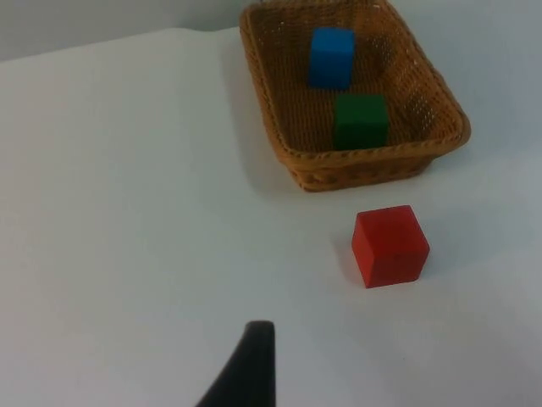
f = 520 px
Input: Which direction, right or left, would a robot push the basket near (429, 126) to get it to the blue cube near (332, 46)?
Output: left
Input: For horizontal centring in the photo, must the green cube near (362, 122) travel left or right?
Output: left
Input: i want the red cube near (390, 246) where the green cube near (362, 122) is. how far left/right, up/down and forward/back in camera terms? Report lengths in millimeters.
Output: left: 11 mm, up: 116 mm, forward: 78 mm
